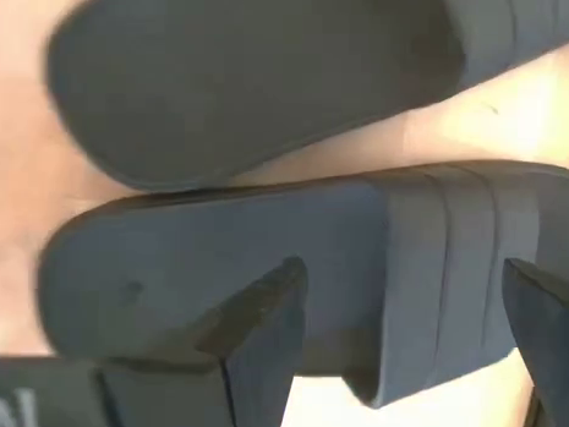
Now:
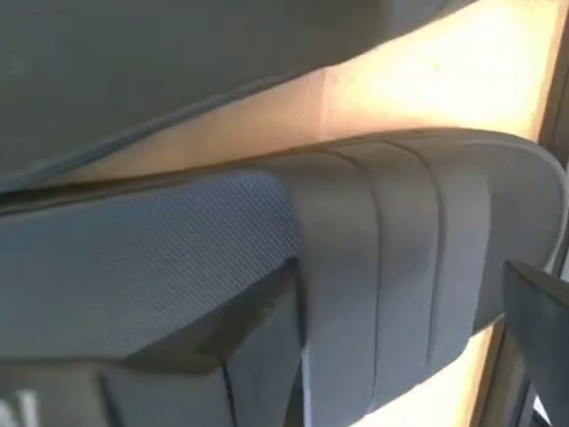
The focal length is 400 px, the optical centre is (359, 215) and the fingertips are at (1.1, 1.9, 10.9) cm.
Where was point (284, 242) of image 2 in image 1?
[377, 238]
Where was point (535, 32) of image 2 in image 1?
out of view
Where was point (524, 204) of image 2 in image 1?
out of view
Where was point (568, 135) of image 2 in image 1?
out of view
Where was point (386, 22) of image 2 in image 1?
[457, 77]
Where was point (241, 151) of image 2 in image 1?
[343, 169]
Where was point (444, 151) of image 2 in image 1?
[502, 176]
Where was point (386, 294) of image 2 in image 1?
[449, 287]
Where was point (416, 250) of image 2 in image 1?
[475, 252]
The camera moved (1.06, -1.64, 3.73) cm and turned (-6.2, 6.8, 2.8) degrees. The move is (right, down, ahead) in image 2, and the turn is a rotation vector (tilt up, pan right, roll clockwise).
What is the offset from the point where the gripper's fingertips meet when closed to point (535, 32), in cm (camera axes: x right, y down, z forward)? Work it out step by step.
Match in image 1: out of view, so can't triangulate
Depth by eye ≈ 16.6 cm
Right of the camera = (x - centre x) · depth / focal length = (535 - 359) · 16.6 / 400 = 7.3 cm
Down from the camera = (y - centre y) · depth / focal length = (32 - 215) · 16.6 / 400 = -7.6 cm
From the fingertips = (right, down, depth) - fingertips = (7.3, -7.6, 16.6) - (1.1, 1.9, 10.9) = (6.2, -9.5, 5.7) cm
Would closing now pinch that exact spot? no
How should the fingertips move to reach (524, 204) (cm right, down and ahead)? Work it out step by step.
Match in image 1: out of view, so can't triangulate
Depth by eye ≈ 17.1 cm
Right of the camera = (x - centre x) · depth / focal length = (524 - 359) · 17.1 / 400 = 7.1 cm
Down from the camera = (y - centre y) · depth / focal length = (204 - 215) · 17.1 / 400 = -0.5 cm
From the fingertips = (right, down, depth) - fingertips = (7.1, -0.5, 17.1) - (1.1, 1.9, 10.9) = (6.0, -2.4, 6.2) cm
Would closing now pinch that exact spot? no
